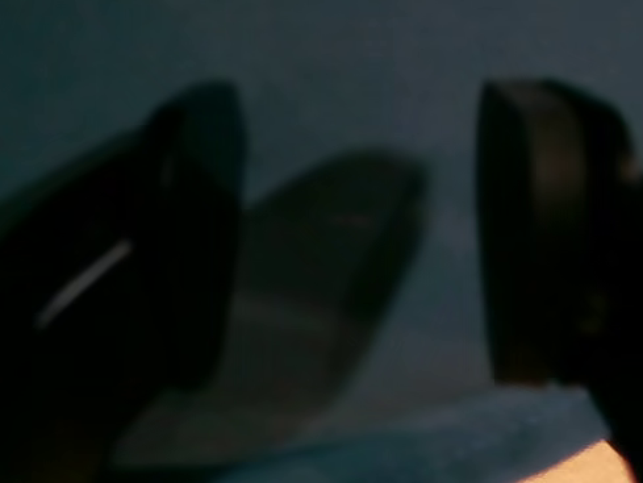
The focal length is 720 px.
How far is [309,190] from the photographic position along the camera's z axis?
12.1 centimetres

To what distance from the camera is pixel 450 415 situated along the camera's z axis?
0.138 metres

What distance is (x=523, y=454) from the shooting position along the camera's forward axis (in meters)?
0.142

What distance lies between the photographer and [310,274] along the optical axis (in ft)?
0.411

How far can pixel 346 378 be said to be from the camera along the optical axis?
13.3 cm

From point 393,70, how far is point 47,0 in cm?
5.4

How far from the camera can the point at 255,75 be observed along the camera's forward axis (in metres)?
0.114

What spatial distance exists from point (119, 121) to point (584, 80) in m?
0.078

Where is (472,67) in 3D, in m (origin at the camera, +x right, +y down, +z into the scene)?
(0.026, -0.029, 0.117)

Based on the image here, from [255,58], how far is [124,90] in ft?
0.068

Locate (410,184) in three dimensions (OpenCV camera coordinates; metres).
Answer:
(0.016, -0.010, 0.122)

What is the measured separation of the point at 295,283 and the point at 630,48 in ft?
0.234

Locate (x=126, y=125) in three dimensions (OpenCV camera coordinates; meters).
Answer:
(-0.030, -0.018, 0.114)

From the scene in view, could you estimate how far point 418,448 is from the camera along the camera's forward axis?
0.139 m

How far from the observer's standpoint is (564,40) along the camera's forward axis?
0.117 meters

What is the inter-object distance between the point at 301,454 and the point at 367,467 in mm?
13

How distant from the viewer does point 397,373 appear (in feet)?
0.437
